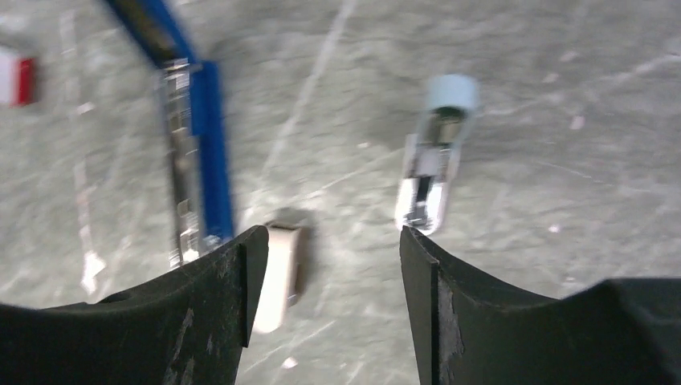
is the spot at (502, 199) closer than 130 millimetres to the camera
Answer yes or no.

No

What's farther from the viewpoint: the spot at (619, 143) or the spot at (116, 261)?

The spot at (116, 261)

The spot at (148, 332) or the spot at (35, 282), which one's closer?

The spot at (148, 332)

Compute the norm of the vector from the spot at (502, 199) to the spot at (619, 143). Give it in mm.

74 millimetres

